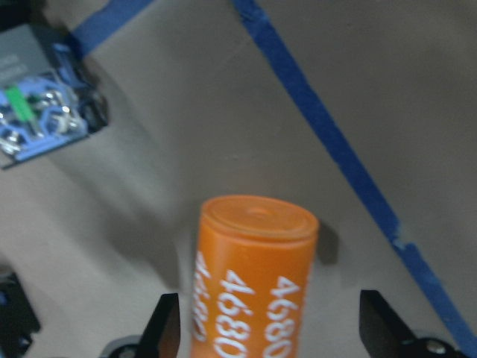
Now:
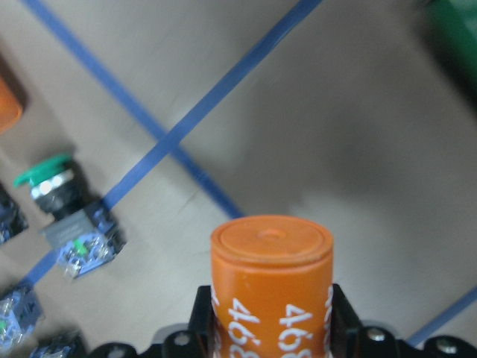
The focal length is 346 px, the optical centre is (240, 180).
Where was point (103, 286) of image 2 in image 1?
[59, 201]
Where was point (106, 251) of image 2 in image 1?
[75, 122]
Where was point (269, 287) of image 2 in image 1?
moved
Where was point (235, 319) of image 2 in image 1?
moved
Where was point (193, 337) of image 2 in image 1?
on the gripper
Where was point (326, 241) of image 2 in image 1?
moved
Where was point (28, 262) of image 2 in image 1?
out of view
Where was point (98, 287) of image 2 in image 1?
[49, 202]
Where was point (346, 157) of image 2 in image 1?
out of view
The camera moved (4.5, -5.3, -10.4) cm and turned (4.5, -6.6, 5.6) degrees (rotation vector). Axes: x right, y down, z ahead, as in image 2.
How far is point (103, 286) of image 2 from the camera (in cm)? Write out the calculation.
Same point in image 1: (59, 201)
Lens distortion: small
Corrected for the turn = (59, 201) rotated by (-4.5, 6.6, -5.6) degrees = (110, 242)
Disparity in y = 242 - 286 = -44 px
Pixels from centre = 242 - 180 = 62 px
Depth = (focal length × move down - pixels from centre × move ahead) / disparity = (346 × (-5.3) - 62 × (-10.4)) / (-44) = (-1833.8 - (-644.8)) / (-44) = -1189 / (-44) = 27.0 cm
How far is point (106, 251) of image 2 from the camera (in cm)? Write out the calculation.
Same point in image 1: (75, 122)
Lens distortion: small
Corrected for the turn = (75, 122) rotated by (-4.5, 6.6, -5.6) degrees = (119, 165)
Disparity in y = 165 - 251 = -86 px
Pixels from centre = 165 - 180 = -15 px
Depth = (focal length × move down - pixels from centre × move ahead) / disparity = (346 × (-5.3) - (-15) × (-10.4)) / (-86) = (-1833.8 - 156) / (-86) = -1989.8 / (-86) = 23.1 cm
